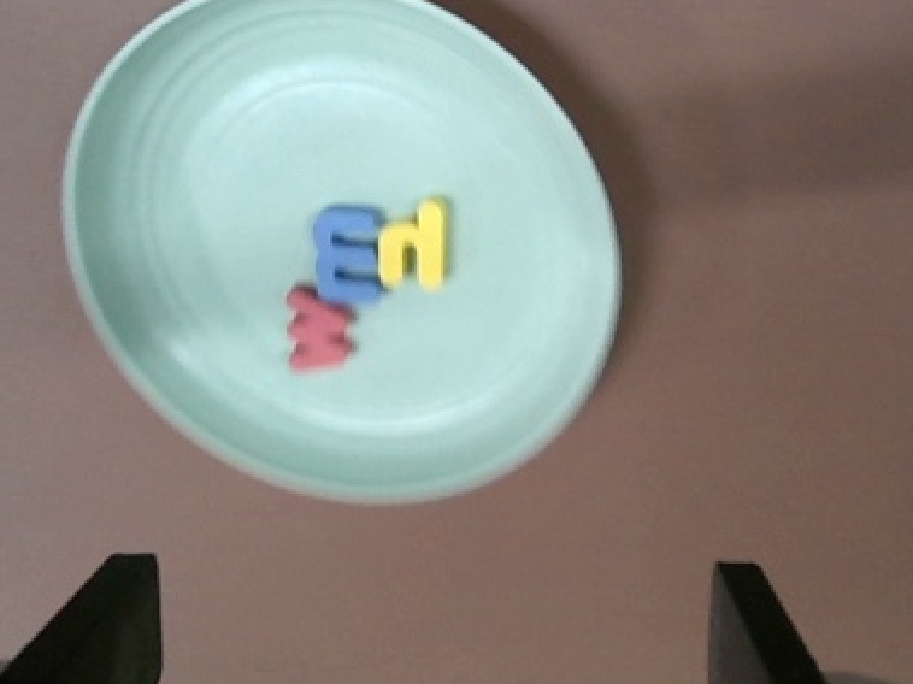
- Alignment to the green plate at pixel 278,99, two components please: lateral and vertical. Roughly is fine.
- 0.07 meters to the left / 0.10 meters up
